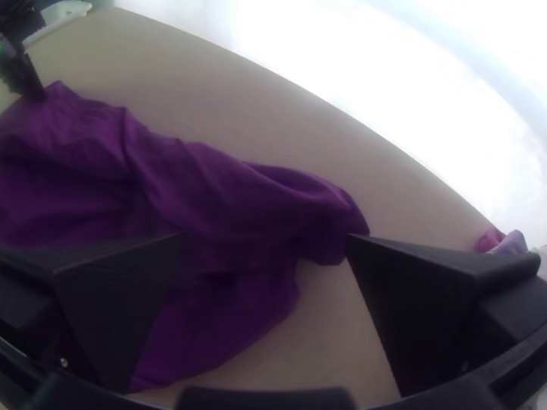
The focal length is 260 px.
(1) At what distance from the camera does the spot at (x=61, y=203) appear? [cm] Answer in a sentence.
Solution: From where the picture was taken, the spot at (x=61, y=203) is about 20.1 cm away.
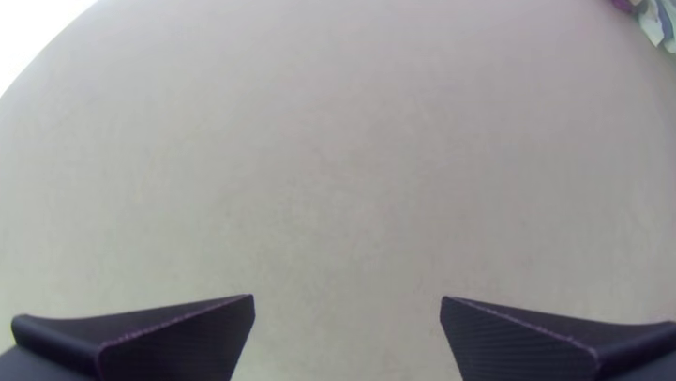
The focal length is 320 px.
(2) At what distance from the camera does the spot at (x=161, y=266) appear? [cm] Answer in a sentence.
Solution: From where the picture was taken, the spot at (x=161, y=266) is about 20.8 cm away.
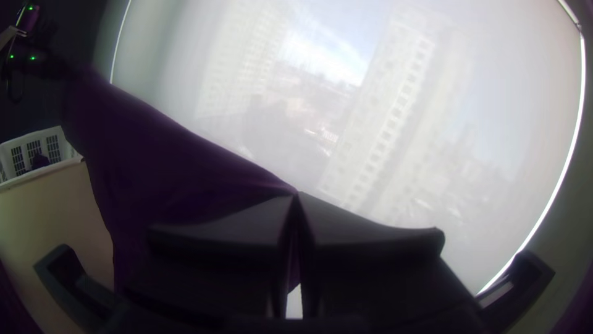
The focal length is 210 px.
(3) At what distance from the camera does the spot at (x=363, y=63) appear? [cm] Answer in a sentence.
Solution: From where the picture was taken, the spot at (x=363, y=63) is about 39.3 cm away.
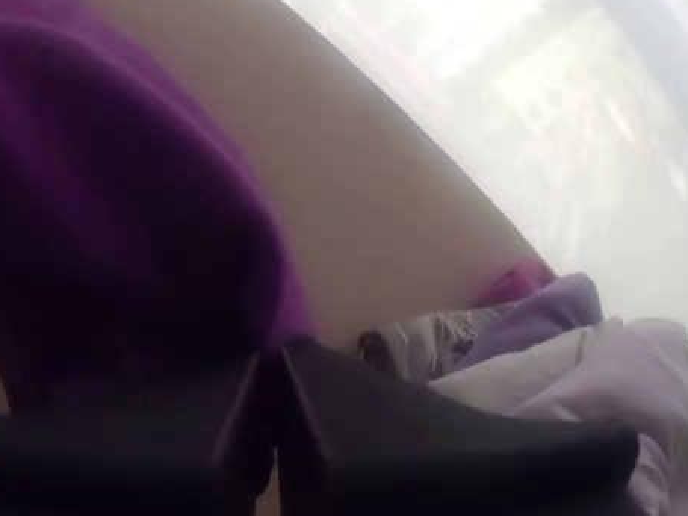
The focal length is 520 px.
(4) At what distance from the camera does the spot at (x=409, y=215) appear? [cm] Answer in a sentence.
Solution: From where the picture was taken, the spot at (x=409, y=215) is about 37.1 cm away.
